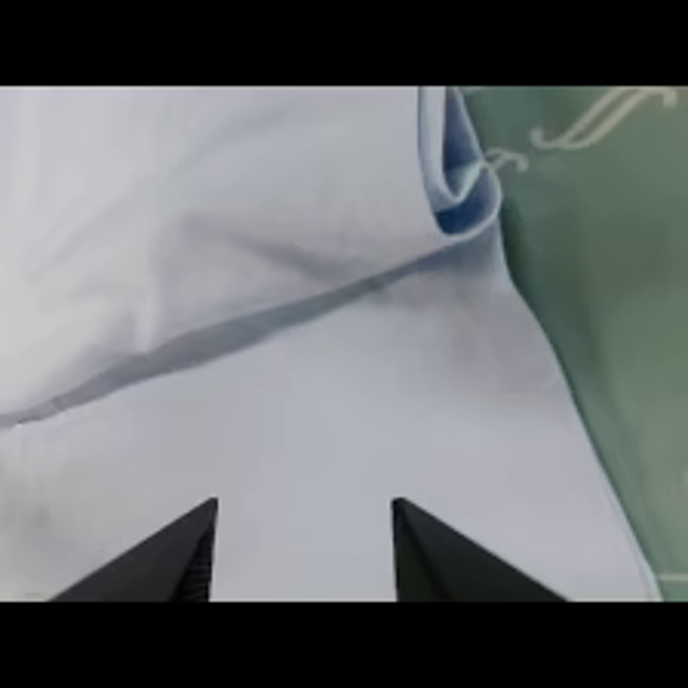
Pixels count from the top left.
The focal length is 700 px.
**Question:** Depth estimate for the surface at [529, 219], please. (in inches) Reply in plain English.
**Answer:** I'd estimate 7 in.

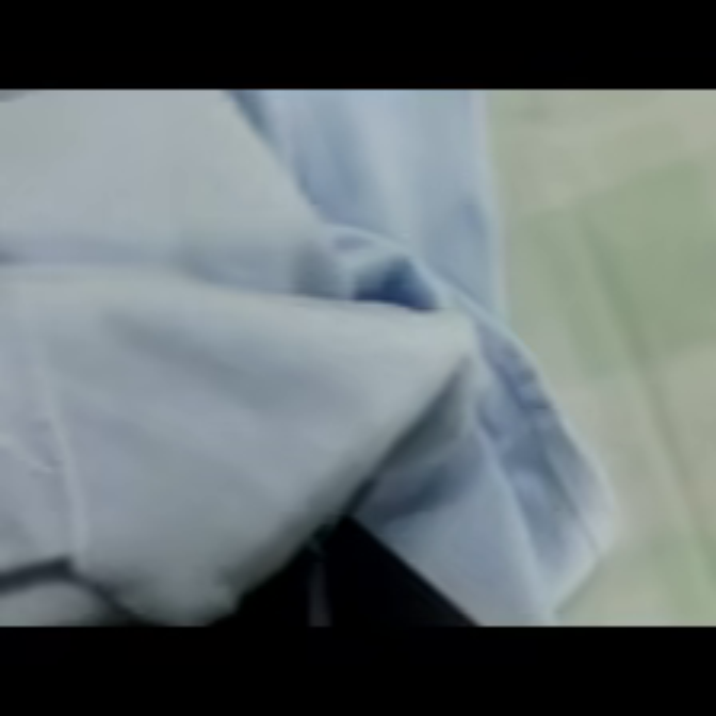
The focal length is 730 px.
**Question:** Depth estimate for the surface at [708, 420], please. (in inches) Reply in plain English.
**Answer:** I'd estimate 7 in.

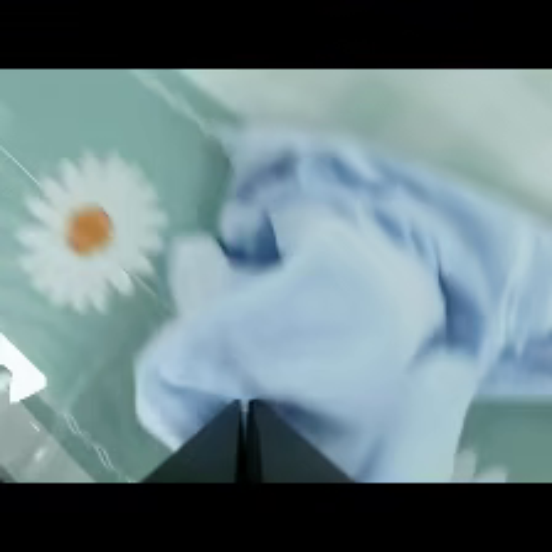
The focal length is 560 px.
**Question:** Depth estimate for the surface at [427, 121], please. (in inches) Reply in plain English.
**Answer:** I'd estimate 14 in.

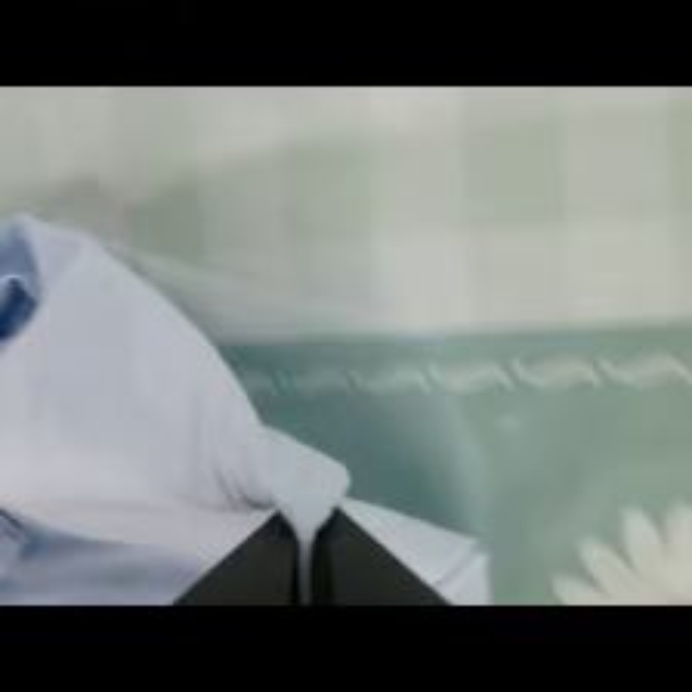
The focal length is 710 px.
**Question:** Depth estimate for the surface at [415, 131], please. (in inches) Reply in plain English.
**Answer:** I'd estimate 12 in.

